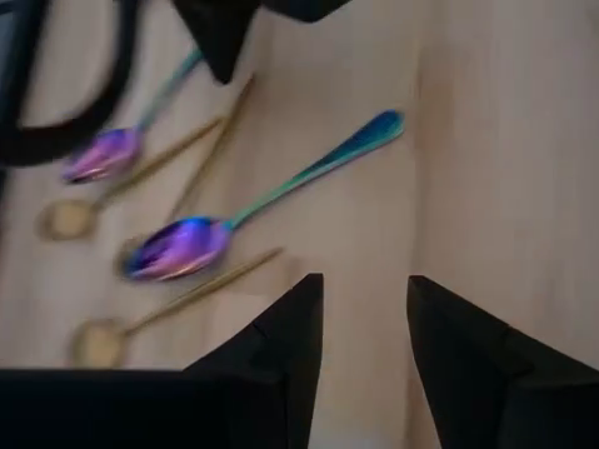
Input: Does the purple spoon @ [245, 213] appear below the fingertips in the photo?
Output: no
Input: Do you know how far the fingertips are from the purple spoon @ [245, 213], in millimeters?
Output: 191 mm
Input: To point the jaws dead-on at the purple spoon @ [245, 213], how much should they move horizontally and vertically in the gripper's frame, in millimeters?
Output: 73 mm left; 32 mm down
